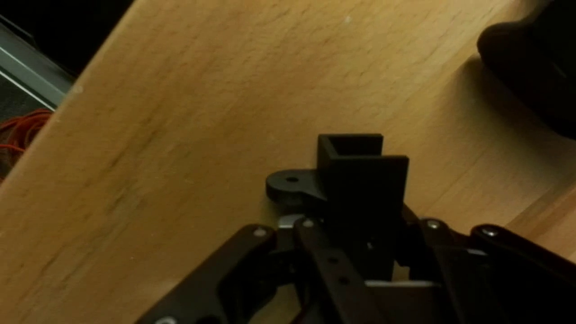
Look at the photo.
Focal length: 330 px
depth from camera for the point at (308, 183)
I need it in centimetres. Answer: 15
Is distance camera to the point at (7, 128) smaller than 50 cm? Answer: no
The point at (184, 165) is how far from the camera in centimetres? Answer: 16
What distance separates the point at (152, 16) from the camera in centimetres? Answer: 13
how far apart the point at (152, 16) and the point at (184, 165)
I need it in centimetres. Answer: 7
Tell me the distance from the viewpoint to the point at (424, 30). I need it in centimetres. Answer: 15
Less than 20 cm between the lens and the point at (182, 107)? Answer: yes
